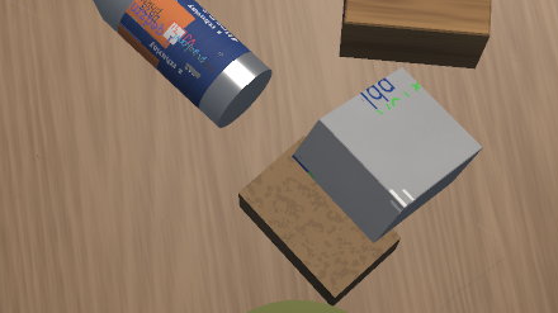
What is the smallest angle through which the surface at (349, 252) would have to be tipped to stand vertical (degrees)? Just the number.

90

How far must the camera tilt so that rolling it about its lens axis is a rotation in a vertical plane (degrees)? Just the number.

75

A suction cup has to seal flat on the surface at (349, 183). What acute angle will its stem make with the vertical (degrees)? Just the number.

57

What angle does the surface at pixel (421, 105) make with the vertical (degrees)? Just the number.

57

